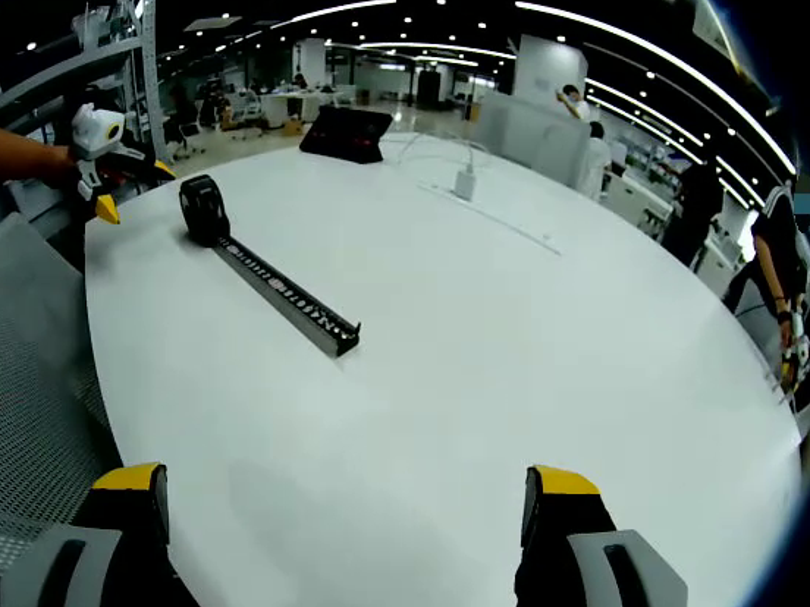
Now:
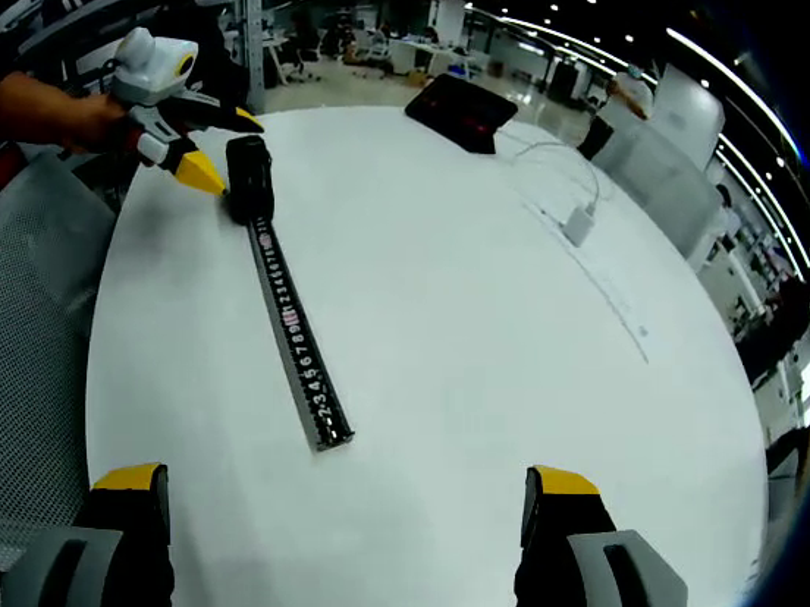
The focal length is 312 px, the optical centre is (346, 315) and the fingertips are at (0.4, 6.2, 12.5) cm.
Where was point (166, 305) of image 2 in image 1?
[163, 309]
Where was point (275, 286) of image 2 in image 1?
[260, 275]
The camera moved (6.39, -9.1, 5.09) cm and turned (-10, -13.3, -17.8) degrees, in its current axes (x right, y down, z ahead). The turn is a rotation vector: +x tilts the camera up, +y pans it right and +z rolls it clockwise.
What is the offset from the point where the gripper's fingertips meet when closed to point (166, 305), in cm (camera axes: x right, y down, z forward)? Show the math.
Match in image 1: (163, 309)
Lens distortion: large, but it mostly cancels out here
With the camera's turn undone = (163, 309) rotated by (10, 13.3, 17.8) degrees = (263, 216)
Parallax in x = 263 - 166 = 97 px
Pixels from centre = 263 - 346 = -83 px
Depth = (focal length · move right - pixels from centre · move ahead) / parallax = (312 · 6.39 - (-83) · 5.09) / 97 = (1993.68 - (-422.47)) / 97 = 2416.15 / 97 = 24.9 cm
Right of the camera ≈ -16.4 cm
Down from the camera ≈ -0.9 cm
Offset = (right, down, depth) - fingertips = (-16.4, -0.9, 24.9) - (0.4, 6.2, 12.5) = (-16.8, -7.1, 12.4) cm
Between the fingers? no
